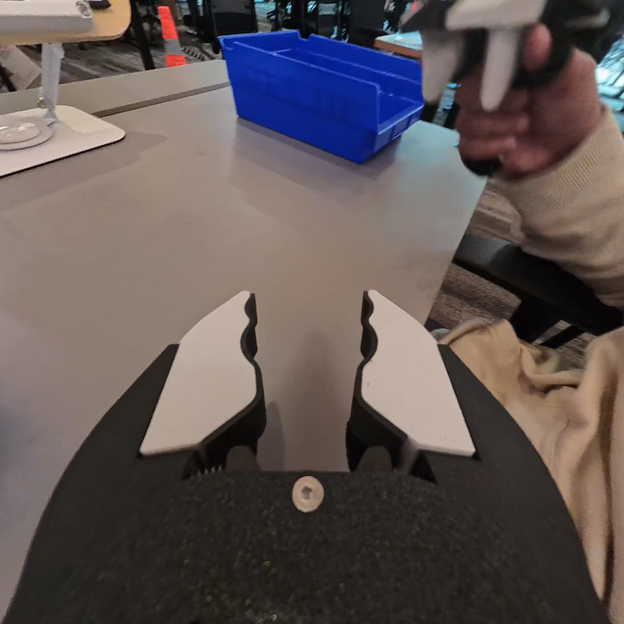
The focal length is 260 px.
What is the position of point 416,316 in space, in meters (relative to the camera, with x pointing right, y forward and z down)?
(0.097, 0.242, 0.004)

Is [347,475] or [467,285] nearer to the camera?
[347,475]

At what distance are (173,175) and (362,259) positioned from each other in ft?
0.90

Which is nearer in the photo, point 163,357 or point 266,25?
point 163,357

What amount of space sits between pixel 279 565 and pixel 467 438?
48 millimetres

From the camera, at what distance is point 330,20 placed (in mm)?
2834

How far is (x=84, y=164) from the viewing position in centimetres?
33.8

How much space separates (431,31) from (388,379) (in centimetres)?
25.5

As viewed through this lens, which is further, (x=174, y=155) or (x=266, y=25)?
(x=266, y=25)

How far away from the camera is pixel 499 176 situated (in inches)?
11.00

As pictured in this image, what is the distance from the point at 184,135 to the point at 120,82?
28.5 cm

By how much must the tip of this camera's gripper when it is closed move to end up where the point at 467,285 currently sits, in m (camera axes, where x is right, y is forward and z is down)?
(0.799, 1.202, -0.127)

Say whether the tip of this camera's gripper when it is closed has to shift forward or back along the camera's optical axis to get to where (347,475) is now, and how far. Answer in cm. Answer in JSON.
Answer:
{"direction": "back", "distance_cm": 9.1}

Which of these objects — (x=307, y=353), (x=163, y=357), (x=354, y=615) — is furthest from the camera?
(x=307, y=353)

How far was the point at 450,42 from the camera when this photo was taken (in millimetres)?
203

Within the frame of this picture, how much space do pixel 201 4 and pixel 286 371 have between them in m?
3.57

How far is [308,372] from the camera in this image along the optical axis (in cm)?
19.9

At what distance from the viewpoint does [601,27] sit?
0.595ft

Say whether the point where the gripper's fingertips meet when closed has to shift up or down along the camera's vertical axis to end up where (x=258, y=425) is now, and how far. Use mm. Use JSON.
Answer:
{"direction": "down", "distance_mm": 42}

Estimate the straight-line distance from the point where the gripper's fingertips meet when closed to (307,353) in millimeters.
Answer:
78

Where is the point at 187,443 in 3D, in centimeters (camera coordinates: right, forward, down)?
(-2.9, 6.1, 3.1)

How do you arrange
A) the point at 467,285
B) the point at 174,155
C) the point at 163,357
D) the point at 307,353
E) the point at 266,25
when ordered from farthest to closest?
1. the point at 266,25
2. the point at 467,285
3. the point at 174,155
4. the point at 307,353
5. the point at 163,357

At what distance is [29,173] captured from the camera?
1.031ft

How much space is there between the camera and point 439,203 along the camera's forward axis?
0.37 m

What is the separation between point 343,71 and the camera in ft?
1.68

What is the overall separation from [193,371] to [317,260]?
212 mm

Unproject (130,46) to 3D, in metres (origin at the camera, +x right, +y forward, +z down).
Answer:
(-2.289, 3.301, -3.346)
